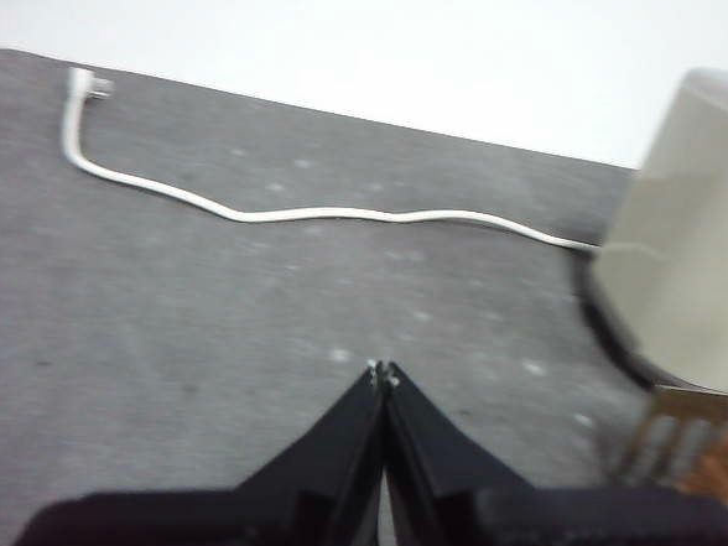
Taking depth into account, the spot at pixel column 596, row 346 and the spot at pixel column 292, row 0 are 51.7 centimetres apart.
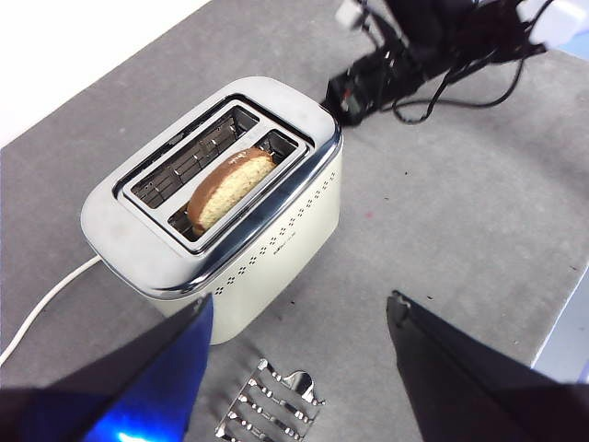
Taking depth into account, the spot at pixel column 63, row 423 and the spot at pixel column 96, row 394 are 1.0 centimetres apart.
